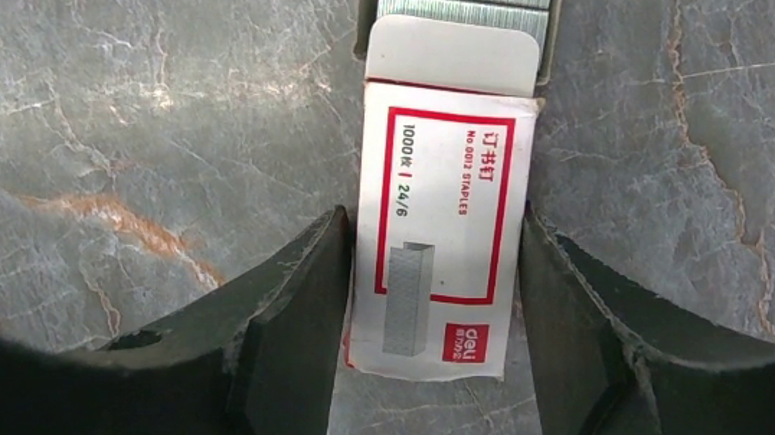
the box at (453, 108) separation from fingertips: 0.033 meters
